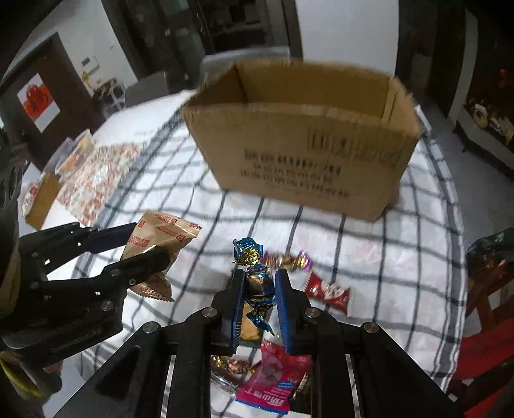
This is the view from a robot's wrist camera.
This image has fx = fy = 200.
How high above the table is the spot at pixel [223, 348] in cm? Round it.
15 centimeters
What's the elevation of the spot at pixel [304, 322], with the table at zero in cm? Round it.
14 centimeters
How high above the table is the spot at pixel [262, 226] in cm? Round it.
0 centimeters
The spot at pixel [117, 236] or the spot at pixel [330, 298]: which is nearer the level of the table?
the spot at pixel [330, 298]
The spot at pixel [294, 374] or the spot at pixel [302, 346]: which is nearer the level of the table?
the spot at pixel [294, 374]
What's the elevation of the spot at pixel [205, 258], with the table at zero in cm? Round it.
0 centimeters
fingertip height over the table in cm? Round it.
10 centimeters
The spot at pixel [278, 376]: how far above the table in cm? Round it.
2 centimeters
